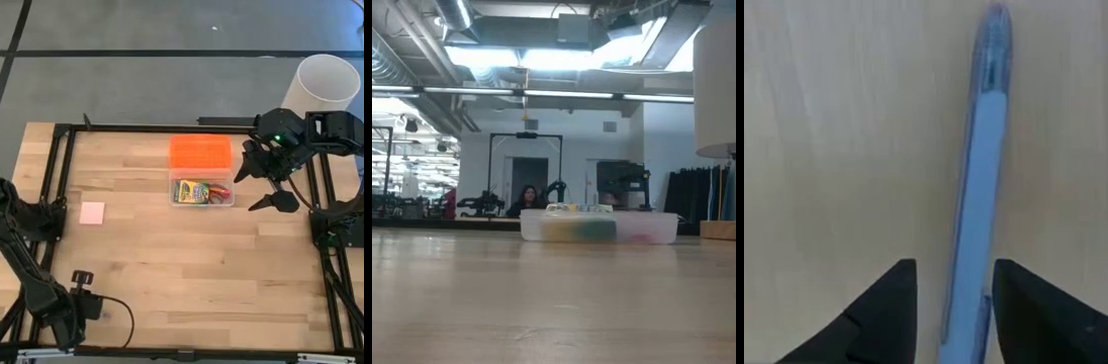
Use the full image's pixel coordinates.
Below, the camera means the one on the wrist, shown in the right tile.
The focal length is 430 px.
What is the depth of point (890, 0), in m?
0.121
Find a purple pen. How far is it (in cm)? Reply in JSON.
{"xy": [988, 126], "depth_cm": 12.2}
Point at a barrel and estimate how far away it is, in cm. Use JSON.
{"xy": [965, 331], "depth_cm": 13.8}
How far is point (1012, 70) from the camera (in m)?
0.124
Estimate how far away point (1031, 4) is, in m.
0.120
